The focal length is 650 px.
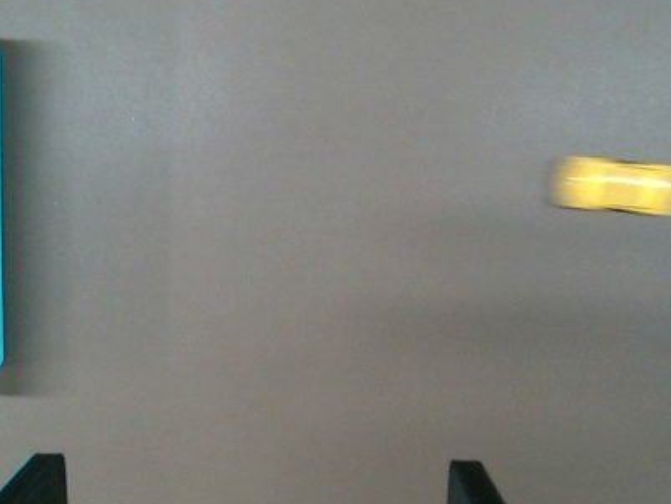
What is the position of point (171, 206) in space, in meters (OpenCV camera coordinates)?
(-0.152, -0.042, 0.593)

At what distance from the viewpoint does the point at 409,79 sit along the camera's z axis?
588mm

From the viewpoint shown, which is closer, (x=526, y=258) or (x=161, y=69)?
(x=161, y=69)

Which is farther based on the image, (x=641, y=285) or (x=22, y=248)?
(x=641, y=285)

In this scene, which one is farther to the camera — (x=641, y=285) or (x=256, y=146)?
(x=641, y=285)

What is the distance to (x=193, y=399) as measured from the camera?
0.623 metres

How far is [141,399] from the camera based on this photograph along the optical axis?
0.620 meters

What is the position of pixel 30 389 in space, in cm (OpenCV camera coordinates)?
(-29.6, 13.3, 61.2)

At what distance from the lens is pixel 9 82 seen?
1.862 feet

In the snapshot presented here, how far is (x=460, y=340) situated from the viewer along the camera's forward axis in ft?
2.062

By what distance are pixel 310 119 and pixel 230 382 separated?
260 mm

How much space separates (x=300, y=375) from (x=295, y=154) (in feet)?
0.691

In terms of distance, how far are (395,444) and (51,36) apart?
500 millimetres

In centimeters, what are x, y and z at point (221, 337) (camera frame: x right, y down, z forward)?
(-10.9, 8.1, 61.5)

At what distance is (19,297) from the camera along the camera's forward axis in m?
0.598

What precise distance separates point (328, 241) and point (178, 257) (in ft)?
0.464

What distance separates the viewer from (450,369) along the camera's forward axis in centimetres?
63.2

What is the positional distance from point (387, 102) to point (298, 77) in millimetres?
83

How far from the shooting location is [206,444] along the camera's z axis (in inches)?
24.83

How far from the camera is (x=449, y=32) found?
1.917 feet

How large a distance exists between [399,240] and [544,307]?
0.155 meters
